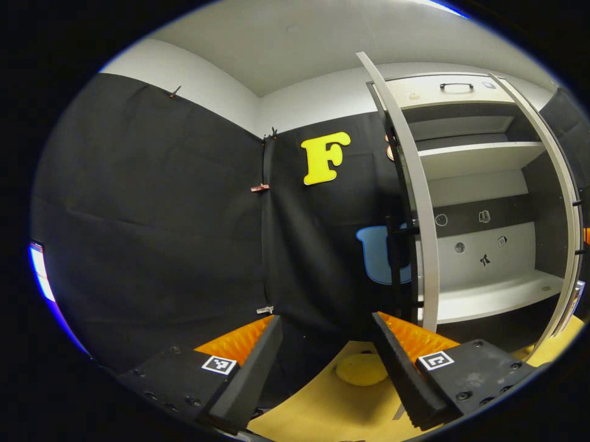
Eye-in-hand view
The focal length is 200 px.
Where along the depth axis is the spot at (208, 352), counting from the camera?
7.9 centimeters from the camera.

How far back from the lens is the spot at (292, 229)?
101.3 centimeters or so.

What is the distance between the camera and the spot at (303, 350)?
I'd estimate 94.3 centimeters.

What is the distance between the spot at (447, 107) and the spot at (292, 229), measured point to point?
Around 90.1 centimeters.

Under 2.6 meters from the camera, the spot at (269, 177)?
yes

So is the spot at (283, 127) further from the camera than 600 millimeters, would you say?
yes

